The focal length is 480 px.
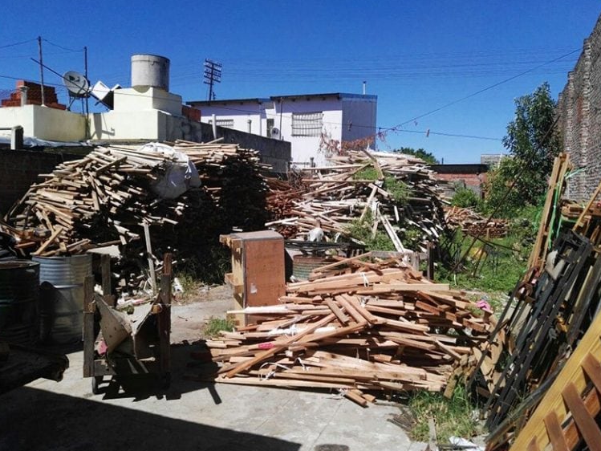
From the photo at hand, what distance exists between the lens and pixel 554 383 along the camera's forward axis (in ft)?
10.1

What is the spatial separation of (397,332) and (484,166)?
27248 mm

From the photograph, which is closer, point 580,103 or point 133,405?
point 133,405

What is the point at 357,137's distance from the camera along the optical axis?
35.9 metres

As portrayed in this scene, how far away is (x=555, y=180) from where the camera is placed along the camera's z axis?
610cm

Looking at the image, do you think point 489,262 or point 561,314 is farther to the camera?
point 489,262

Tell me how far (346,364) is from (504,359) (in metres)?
1.74

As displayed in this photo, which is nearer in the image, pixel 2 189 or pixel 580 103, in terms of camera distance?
pixel 2 189

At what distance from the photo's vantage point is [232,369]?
5755 millimetres

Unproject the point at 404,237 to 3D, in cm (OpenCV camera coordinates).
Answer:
(254, 28, 1171)

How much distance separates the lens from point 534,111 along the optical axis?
20709 millimetres

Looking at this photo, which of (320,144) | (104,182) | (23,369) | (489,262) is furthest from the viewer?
(320,144)

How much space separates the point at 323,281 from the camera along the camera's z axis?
270 inches

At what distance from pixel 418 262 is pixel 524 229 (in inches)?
363

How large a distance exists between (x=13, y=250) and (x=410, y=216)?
886cm

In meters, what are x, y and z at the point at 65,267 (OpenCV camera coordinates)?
(-3.39, 0.61, 6.89)

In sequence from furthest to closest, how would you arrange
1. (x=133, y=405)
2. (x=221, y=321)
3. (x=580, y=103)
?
1. (x=580, y=103)
2. (x=221, y=321)
3. (x=133, y=405)

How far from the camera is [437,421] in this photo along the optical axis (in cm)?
464

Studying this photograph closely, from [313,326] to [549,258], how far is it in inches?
106

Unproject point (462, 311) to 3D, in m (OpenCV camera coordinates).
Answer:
(1.97, 1.05, 5.81)

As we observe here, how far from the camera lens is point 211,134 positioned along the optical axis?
17909mm

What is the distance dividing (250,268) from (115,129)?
11.2 m

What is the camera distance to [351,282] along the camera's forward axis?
21.5 feet
